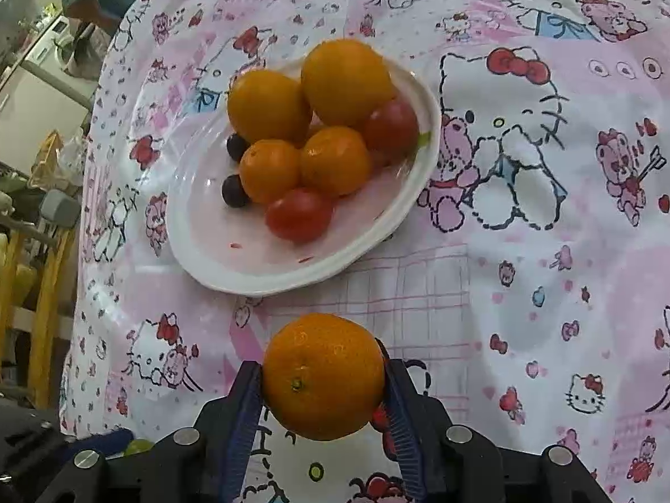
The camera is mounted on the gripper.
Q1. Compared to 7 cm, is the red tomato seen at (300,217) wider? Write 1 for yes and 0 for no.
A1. 0

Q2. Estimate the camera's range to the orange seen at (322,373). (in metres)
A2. 0.108 m

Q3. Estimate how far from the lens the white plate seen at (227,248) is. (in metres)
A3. 0.227 m

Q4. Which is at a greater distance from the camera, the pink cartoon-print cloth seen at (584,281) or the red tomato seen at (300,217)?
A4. The red tomato

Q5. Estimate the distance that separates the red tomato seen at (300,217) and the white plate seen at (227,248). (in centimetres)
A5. 6.4 cm

